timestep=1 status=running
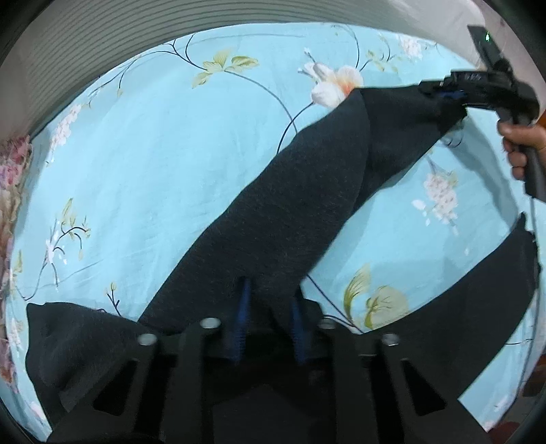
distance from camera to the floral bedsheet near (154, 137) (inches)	7.3
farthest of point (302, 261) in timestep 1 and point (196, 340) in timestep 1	point (302, 261) in timestep 1
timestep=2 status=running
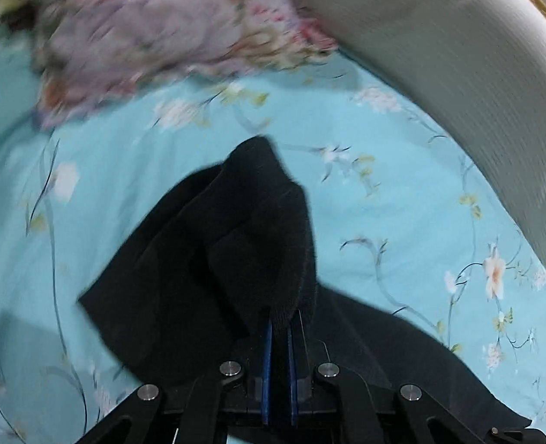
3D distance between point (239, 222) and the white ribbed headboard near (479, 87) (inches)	19.6
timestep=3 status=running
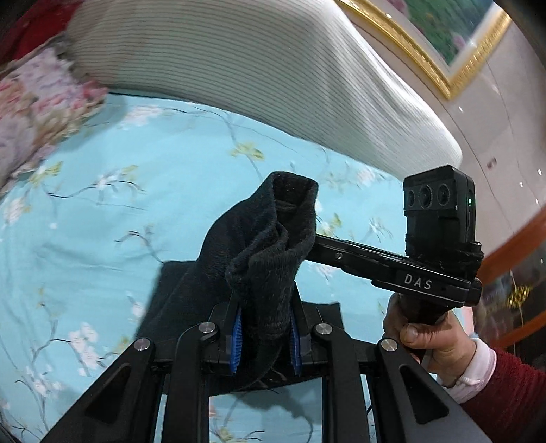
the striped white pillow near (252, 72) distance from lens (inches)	14.8
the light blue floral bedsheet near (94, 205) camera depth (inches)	9.9
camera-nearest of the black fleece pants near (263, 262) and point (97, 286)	black fleece pants near (263, 262)
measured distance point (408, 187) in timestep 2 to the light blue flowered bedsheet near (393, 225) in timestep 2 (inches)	3.3
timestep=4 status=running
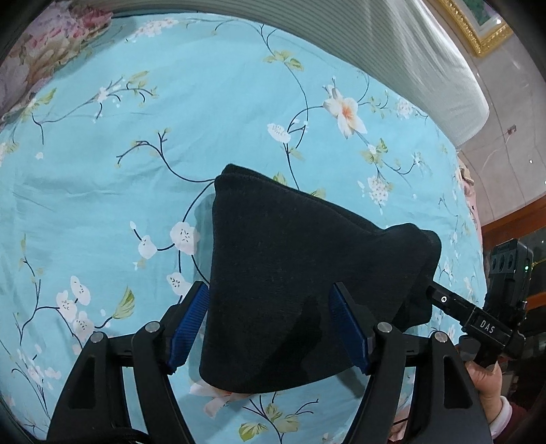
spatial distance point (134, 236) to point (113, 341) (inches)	4.6
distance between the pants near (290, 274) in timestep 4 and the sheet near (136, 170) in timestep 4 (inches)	6.7
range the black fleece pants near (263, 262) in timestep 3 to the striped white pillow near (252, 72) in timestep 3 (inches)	17.5
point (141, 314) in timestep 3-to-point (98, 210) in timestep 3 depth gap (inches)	1.4
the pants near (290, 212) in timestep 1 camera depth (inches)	5.1
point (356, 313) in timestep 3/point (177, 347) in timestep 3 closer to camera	point (177, 347) in timestep 3
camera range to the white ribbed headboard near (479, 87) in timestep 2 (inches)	13.1
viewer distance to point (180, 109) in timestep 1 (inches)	7.5
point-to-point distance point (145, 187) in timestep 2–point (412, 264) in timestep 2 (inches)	13.2
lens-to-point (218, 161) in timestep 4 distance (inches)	8.1
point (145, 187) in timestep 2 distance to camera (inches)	9.4
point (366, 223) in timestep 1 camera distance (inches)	6.7
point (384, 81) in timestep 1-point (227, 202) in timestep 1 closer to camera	point (227, 202) in timestep 1
